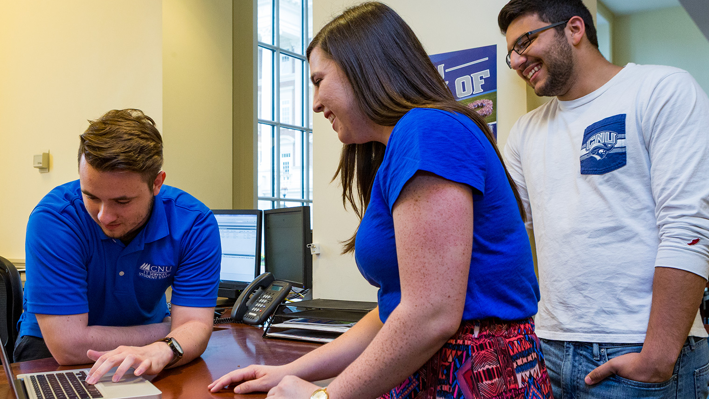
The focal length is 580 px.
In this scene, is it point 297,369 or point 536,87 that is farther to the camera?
point 536,87

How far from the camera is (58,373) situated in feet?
4.06

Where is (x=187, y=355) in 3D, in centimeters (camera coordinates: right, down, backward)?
(-40, 37, -137)

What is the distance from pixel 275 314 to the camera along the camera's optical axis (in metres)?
1.86

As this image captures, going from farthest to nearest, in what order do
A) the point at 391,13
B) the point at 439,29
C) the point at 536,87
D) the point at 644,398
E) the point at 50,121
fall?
the point at 50,121 > the point at 439,29 > the point at 536,87 > the point at 644,398 > the point at 391,13

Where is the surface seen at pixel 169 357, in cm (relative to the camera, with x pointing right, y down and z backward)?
(-42, 35, -129)

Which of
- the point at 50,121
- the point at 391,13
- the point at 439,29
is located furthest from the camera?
the point at 50,121

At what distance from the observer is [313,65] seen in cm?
111

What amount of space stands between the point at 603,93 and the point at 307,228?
1472 millimetres

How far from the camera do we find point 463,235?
2.85ft

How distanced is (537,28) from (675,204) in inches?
22.3

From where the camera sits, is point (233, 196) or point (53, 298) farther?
point (233, 196)

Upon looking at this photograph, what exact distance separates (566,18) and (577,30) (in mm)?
44

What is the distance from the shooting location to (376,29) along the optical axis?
1.05 meters

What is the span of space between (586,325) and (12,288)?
6.87ft

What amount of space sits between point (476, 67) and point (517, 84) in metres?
0.17

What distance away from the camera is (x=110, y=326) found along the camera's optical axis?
5.07 ft

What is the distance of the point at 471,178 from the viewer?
0.88m

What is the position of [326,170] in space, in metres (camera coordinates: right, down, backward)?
(-0.12, -0.12, -2.49)

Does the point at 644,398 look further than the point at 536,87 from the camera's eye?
No

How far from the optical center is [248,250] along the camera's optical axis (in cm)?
294

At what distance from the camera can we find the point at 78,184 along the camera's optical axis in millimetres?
1638

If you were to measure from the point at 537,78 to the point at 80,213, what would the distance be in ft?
4.13
